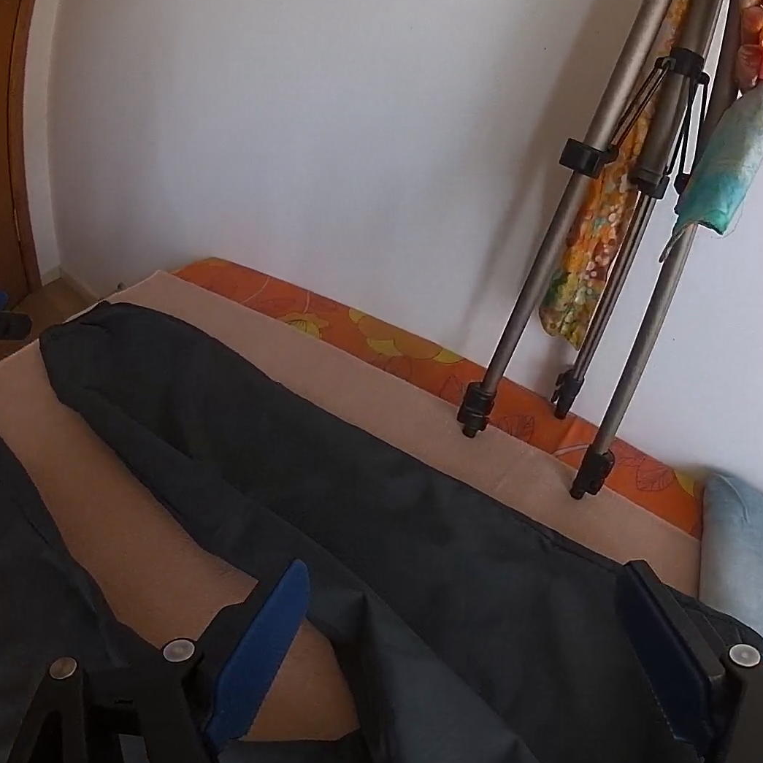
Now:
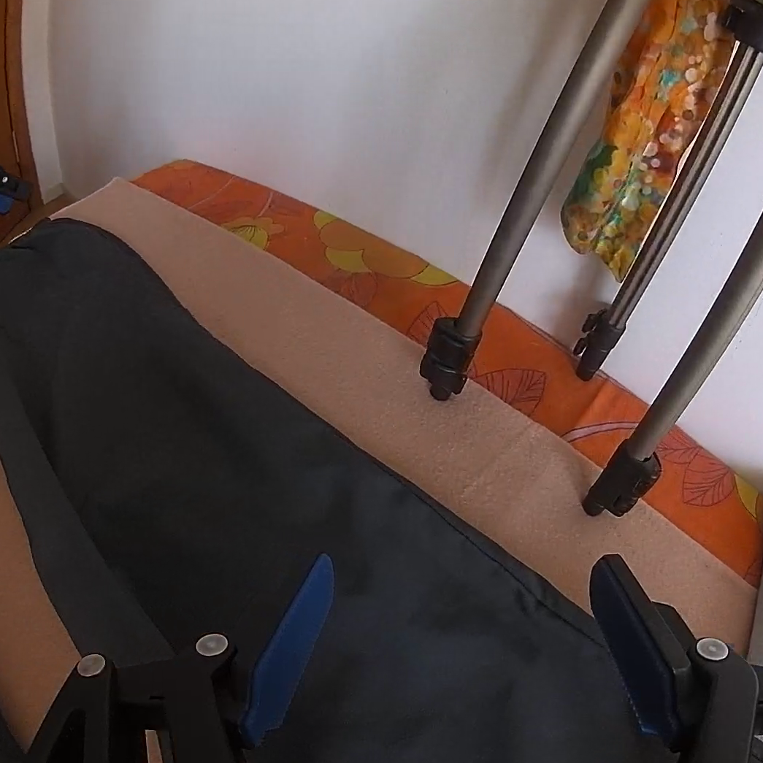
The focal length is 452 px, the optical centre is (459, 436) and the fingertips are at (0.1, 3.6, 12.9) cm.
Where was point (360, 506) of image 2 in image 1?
[438, 496]
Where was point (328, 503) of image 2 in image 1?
[416, 495]
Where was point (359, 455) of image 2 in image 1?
[427, 468]
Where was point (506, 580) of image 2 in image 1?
[531, 533]
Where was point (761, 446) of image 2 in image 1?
[689, 448]
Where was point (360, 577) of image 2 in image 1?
[445, 534]
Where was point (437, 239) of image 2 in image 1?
[444, 325]
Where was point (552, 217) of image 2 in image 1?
[530, 313]
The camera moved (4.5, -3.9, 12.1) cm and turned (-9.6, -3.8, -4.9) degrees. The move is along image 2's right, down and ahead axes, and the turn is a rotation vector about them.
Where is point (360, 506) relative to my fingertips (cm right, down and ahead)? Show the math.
Match in image 1: (438, 496)
Lens distortion: small
Corrected for the turn = (438, 496) rotated by (9.6, 3.8, 4.9) degrees = (466, 419)
Shift in x = 466 - 360 = 106 px
Pixels from centre = 466 - 459 = 7 px
Depth = (focal length * move right - pixels from centre * move ahead) / shift = (452 * 4.5 - 7 * 12.1) / 106 = (2034 - 84.7) / 106 = 1949.3 / 106 = 18.4 cm
Right of the camera = (x - centre x) * depth / focal length = (360 - 459) * 18.4 / 452 = -4.0 cm
Down from the camera = (y - centre y) * depth / focal length = (506 - 436) * 18.4 / 452 = 2.8 cm
Offset = (right, down, depth) - fingertips = (-4.0, 2.8, 18.4) - (0.1, 3.6, 12.9) = (-4.1, -0.8, 5.5) cm
Between the fingers? no
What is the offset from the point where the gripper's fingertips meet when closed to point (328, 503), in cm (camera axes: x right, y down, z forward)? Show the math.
Match in image 1: (416, 495)
Lens distortion: small
Corrected for the turn = (416, 495) rotated by (9.6, 3.8, 4.9) degrees = (445, 416)
Shift in x = 445 - 328 = 117 px
Pixels from centre = 445 - 459 = -14 px
Depth = (focal length * move right - pixels from centre * move ahead) / shift = (452 * 4.5 - (-14) * 12.1) / 117 = (2034 - (-169.4)) / 117 = 2203.4 / 117 = 18.8 cm
Right of the camera: about -5.7 cm
Down from the camera: about 2.9 cm
Offset = (right, down, depth) - fingertips = (-5.7, 2.9, 18.8) - (0.1, 3.6, 12.9) = (-5.8, -0.7, 5.9) cm
Between the fingers? no
